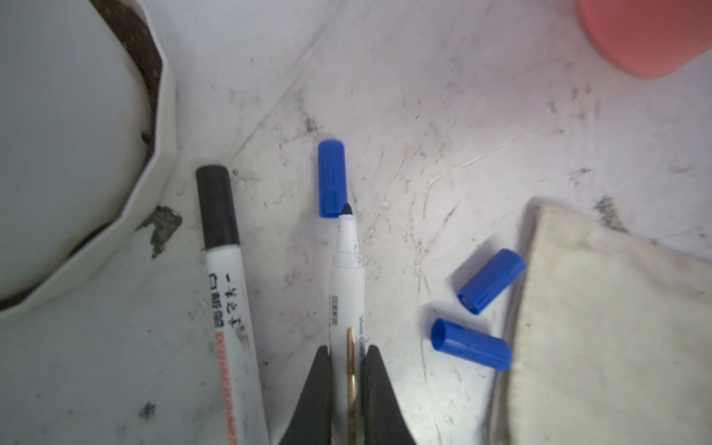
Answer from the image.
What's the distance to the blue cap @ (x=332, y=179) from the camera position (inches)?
It's about 4.7 in away.
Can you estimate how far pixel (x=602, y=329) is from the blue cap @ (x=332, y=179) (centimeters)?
Somewhere around 15.9 cm.
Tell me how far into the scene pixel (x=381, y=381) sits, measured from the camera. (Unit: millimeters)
Roughly 74 mm from the viewpoint.
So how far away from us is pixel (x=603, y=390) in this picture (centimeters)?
Around 12.7 cm.
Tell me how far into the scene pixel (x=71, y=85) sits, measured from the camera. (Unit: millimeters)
It's 73 mm away.
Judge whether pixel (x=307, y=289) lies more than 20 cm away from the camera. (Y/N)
N
